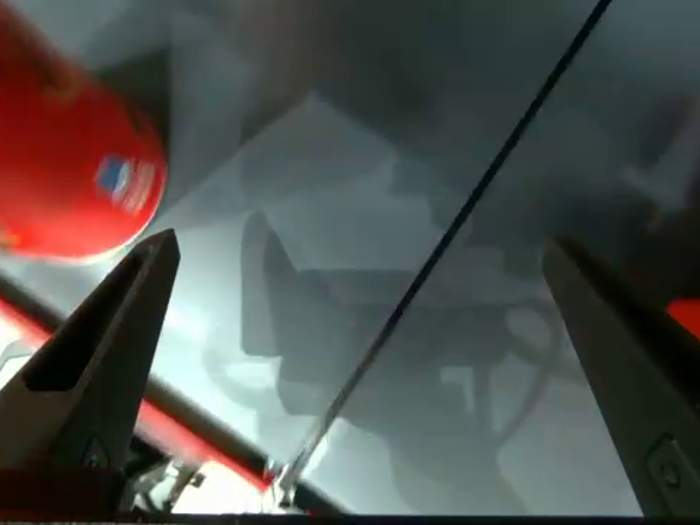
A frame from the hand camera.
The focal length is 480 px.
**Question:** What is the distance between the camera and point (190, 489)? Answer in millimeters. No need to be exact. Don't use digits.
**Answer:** One hundred ninety-four millimetres.

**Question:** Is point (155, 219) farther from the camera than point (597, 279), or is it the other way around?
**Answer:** Point (155, 219).

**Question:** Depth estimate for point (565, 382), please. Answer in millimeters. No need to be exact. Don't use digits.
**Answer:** One hundred eighty-nine millimetres.

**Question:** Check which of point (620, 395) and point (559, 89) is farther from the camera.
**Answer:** Point (559, 89).

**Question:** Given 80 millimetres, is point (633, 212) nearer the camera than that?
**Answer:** Nope.

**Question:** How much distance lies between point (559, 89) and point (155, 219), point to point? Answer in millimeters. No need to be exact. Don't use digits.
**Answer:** One hundred seventy-two millimetres.

